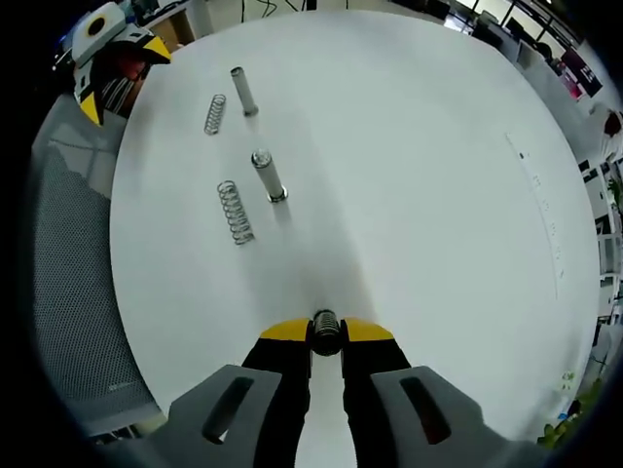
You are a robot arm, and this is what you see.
Question: camera to the spring at pixel column 326, row 332 distance pls
Use mm.
Answer: 98

Question: Camera distance of the spot at column 322, row 361 in mm?
Answer: 132

Question: What's the spatial distance between the spot at column 311, row 93 and the spring at pixel column 326, row 332 in mm?
Answer: 224

Question: Tell me how far into the scene the spot at column 311, row 93 sits, measured from the camera. Use mm.
Answer: 190

Question: How far is the spot at column 251, row 278 away from the spot at column 471, row 119 in mm?
Answer: 326

Question: Measure how far the spot at column 183, row 252 and the spot at column 318, row 135 are from each other. Use mm.
Answer: 160

